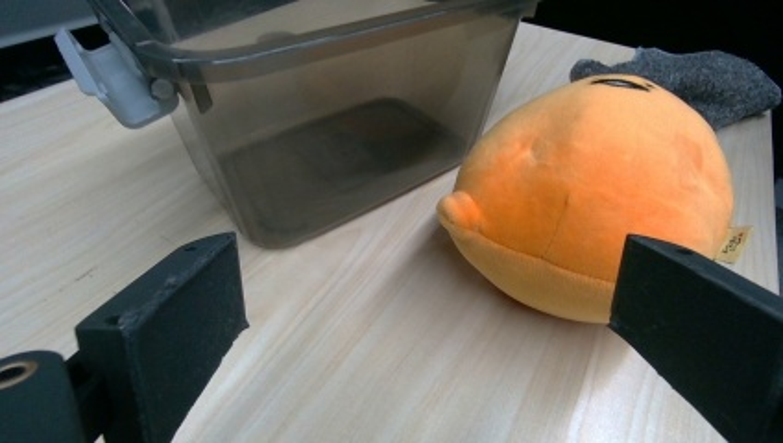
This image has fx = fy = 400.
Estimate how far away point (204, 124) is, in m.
0.177
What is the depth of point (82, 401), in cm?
5.2
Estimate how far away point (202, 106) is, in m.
0.165
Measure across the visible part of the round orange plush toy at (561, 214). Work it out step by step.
Physical span ≈ 12.6 cm
Endpoints: (476, 268), (708, 124)
Span in the image = √((708 - 476)² + (268 - 124)²) = 273 px
